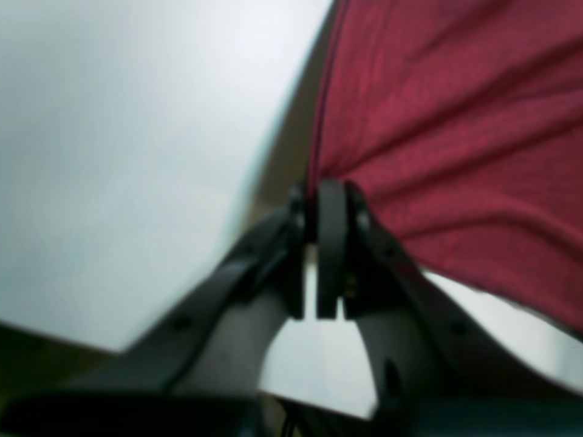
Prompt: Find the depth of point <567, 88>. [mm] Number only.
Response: 175

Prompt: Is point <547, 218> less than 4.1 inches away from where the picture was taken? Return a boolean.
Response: False

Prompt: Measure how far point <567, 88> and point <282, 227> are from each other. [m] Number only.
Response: 0.195

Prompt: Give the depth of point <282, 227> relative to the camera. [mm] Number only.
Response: 97

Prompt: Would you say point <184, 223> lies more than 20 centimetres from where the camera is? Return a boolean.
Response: False

